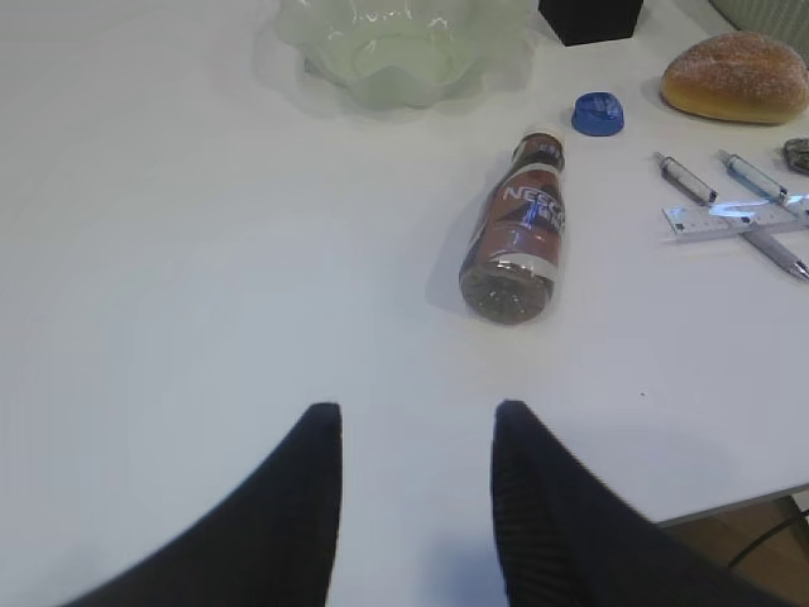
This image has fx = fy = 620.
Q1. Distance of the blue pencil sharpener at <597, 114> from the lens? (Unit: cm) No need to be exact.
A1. Depth: 51 cm.

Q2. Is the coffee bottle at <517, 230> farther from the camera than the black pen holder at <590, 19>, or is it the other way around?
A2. The black pen holder is further away.

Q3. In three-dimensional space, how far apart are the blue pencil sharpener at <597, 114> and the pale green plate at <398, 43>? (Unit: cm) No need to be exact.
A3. I get 20 cm.

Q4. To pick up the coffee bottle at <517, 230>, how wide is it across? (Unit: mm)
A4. Approximately 52 mm.

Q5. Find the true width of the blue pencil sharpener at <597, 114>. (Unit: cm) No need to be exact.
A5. I'd estimate 4 cm.

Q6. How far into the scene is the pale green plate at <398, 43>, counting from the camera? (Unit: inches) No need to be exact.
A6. 23 in.

